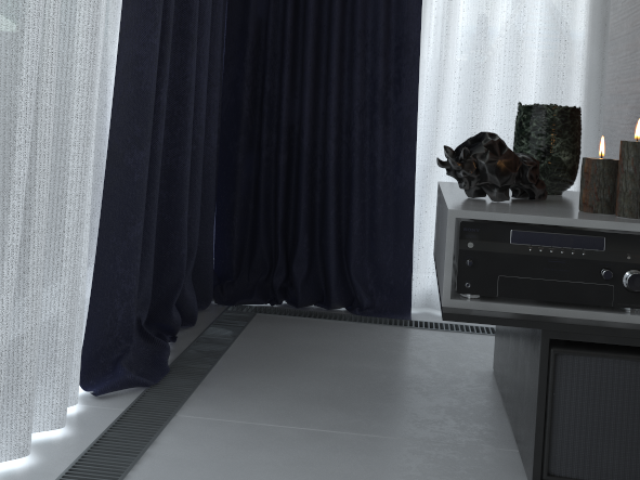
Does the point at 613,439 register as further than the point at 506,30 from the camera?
No

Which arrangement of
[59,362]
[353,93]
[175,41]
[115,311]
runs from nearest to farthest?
[59,362]
[115,311]
[175,41]
[353,93]

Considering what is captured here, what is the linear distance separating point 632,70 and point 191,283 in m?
1.43

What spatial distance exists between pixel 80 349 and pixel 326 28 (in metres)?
1.60

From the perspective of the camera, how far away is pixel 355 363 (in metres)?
2.66

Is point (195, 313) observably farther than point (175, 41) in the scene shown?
Yes

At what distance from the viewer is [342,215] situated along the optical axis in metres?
3.34

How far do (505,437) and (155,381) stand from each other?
82 cm

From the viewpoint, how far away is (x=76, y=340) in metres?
2.09

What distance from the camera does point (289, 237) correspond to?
3375mm

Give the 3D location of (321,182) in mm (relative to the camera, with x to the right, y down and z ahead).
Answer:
(4, -200, 3330)

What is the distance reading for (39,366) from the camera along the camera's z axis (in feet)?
6.29

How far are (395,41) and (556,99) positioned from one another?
0.58 m

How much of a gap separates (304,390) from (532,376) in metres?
0.66

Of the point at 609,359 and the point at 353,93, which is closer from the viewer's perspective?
the point at 609,359

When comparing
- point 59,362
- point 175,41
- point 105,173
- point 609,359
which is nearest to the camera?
point 609,359

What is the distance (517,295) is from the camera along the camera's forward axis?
6.09ft

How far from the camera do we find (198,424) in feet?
6.85

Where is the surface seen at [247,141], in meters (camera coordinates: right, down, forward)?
(-0.25, -0.34, 3.29)

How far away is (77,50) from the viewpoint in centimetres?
186

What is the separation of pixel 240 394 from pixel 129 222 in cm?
48

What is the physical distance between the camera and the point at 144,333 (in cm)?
258

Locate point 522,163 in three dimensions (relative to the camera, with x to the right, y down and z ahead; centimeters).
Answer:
(45, -17, 211)
